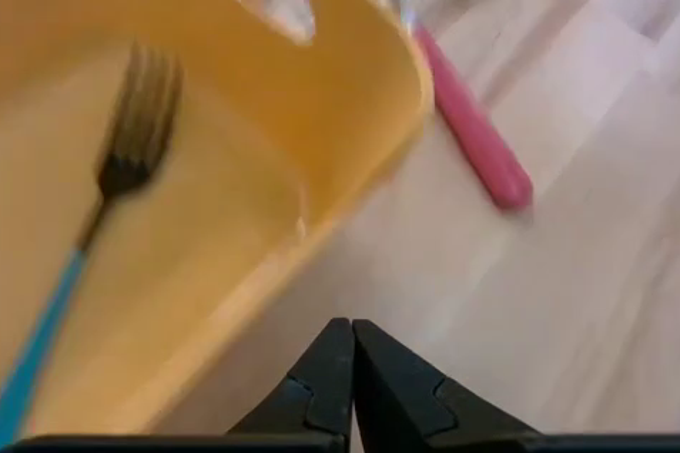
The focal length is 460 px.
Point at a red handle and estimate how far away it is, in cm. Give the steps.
Position in the image: (503, 178)
Edge pixels: (450, 129), (480, 110)
Span in pixels = sqrt((480 - 450)**2 + (129 - 110)**2) = 36 px
Actual span ~ 1.6 cm
Depth = focal length * actual span / span in pixels = 460 * 1.6 / 36 = 20.4 cm
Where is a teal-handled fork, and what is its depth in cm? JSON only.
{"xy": [148, 97], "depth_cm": 18.2}
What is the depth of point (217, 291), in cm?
16.7
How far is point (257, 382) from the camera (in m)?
0.159
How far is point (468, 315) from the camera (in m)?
0.180
